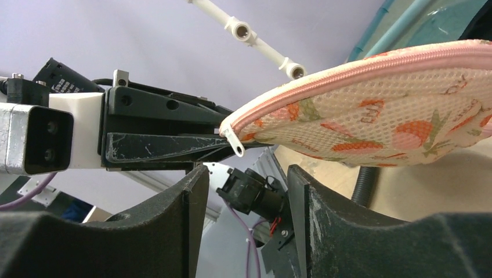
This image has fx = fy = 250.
Question: Is a leftward sweep from the image centre the one that risks meeting the laundry bag @ <393, 108>?
Answer: No

Question: To come at the black hose @ <368, 172> from its side facing the gripper, should you approach it from its left or right, in the camera's view?
Answer: Left

Question: To keep clear of the black hose @ <368, 172>, should the operator jog the gripper to the left or right, as seen in the camera image?
Answer: Left

